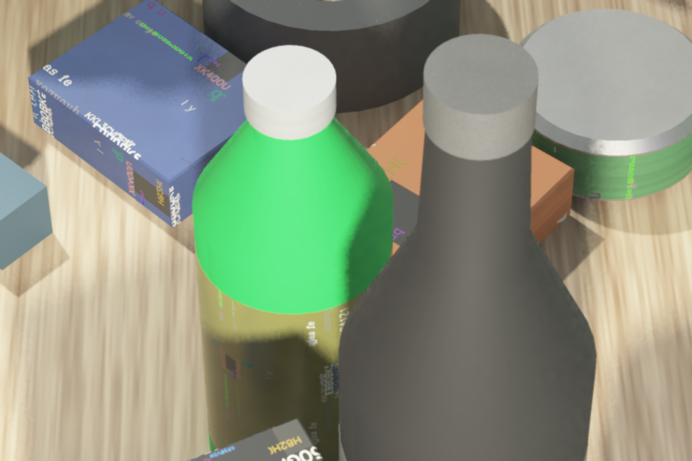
how far past the bottle near 285,251 is the box near 144,105, depth-wise
(a) 20.4cm
(b) 41.2cm
(c) 29.0cm
(d) 58.5cm
a
How far into the scene is the can near 614,101, counting from the camera?
(a) 103.5cm
(b) 153.2cm
(c) 226.8cm
(d) 69.9cm
a
what depth is the spot at pixel 364,250 at
(a) 84.9cm
(b) 58.3cm
a
Distance, the can near 614,101 to the box near 144,105?
(a) 28.2cm
(b) 19.1cm
b
Depth to the spot at pixel 179,106, please.
(a) 199.3cm
(b) 54.6cm
(c) 104.3cm
(d) 380.7cm
c
Is it the spot at pixel 200,350 or the spot at pixel 442,386 that's closer to the camera?
(a) the spot at pixel 200,350
(b) the spot at pixel 442,386
b
